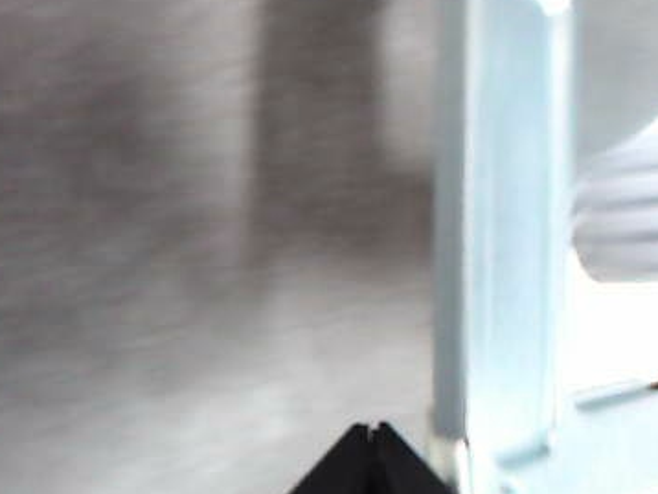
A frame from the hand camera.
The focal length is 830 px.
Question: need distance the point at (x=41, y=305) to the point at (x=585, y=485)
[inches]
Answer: 4.4 in

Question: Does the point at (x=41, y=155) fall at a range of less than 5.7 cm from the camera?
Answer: No

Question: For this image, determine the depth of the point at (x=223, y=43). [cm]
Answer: 15.0 cm

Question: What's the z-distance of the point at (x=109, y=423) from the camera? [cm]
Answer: 13.9 cm

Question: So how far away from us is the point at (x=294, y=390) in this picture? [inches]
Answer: 6.7 in

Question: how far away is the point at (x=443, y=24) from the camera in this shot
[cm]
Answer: 15.7 cm

